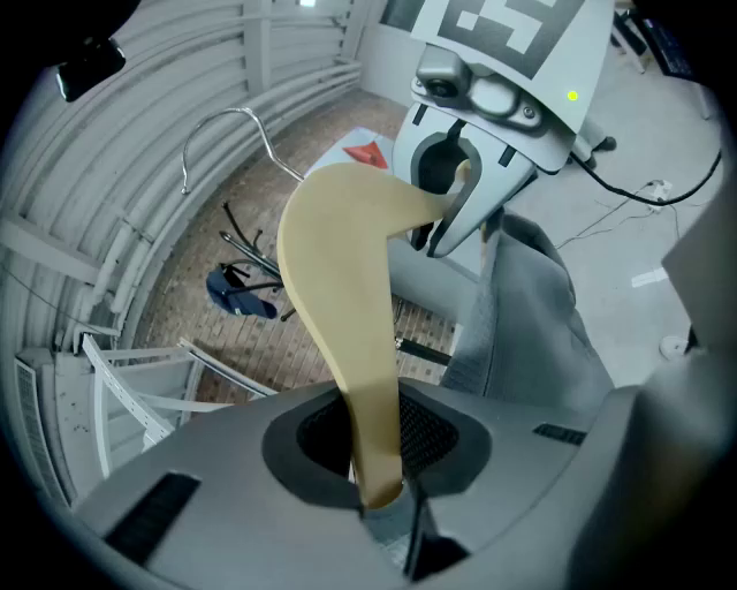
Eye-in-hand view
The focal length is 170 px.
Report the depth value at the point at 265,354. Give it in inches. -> Close to 34.2in.
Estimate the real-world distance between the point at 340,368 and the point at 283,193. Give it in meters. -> Just about 1.501m.
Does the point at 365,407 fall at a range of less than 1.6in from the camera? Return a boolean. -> false
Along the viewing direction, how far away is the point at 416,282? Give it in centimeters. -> The point at 416,282 sits about 88.3cm away.
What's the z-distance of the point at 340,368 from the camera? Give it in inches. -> It's 3.2in away.
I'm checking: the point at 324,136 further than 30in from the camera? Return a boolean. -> true
